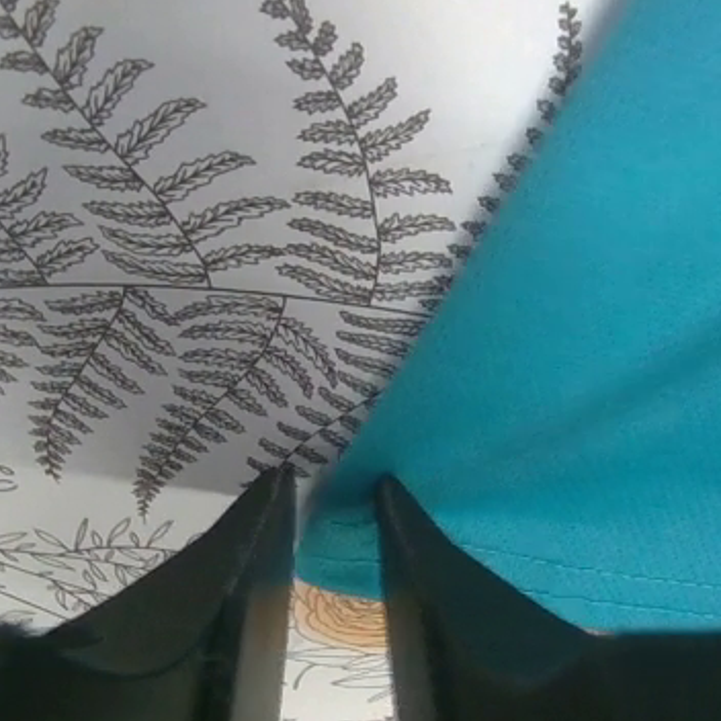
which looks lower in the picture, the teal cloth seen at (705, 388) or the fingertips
The fingertips.

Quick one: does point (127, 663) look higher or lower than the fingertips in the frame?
Lower.

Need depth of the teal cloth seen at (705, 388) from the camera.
Approximately 5.1 inches.

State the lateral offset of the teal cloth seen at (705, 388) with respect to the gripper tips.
Right: 2.4 inches.

